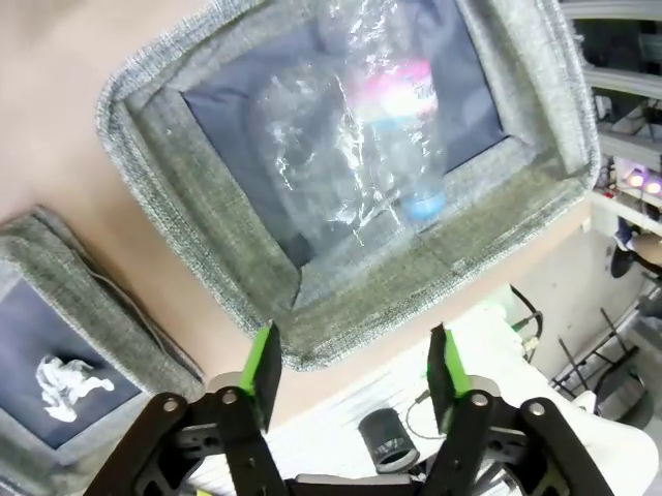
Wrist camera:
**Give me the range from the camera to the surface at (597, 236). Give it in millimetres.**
1783 millimetres

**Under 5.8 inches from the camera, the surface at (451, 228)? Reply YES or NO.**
NO

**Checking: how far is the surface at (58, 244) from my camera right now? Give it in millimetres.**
211 millimetres

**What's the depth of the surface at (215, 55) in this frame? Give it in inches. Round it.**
8 inches

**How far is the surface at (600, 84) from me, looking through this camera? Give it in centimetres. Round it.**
104 centimetres

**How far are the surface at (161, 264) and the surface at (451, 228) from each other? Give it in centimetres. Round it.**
23 centimetres

